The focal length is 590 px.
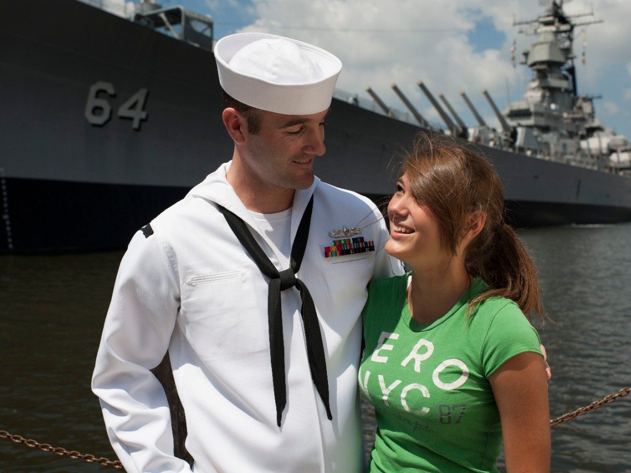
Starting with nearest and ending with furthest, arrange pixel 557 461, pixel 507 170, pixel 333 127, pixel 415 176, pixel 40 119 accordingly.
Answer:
pixel 415 176 < pixel 557 461 < pixel 40 119 < pixel 333 127 < pixel 507 170

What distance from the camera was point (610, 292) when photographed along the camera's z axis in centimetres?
1067

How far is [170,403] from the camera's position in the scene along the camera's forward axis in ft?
6.52

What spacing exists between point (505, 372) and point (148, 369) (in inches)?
35.1

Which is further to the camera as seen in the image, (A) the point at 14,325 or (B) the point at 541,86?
(B) the point at 541,86

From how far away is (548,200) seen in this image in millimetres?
32611

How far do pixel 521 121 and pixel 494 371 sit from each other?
36555mm

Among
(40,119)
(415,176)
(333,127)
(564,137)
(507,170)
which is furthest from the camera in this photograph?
(564,137)

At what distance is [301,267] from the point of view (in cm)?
154

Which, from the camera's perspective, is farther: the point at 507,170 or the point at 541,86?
the point at 541,86

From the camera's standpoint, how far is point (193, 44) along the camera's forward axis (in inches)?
607

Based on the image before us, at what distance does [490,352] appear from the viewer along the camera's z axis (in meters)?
1.34

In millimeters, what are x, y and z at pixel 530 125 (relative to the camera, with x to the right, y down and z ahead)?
(12681, -6542, 35016)

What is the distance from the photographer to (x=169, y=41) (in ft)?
49.3

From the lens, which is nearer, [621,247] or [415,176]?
[415,176]

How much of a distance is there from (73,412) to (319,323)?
3.79 m

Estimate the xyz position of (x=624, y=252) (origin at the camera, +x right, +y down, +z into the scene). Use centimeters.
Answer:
(946, 48, 1817)

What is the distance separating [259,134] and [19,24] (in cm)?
1356

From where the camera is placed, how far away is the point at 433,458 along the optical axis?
1429 mm

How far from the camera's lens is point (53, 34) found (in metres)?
13.2

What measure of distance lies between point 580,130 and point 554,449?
126ft

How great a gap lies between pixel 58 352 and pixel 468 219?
18.3ft

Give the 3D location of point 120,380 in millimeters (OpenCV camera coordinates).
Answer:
(-486, 360, 1468)
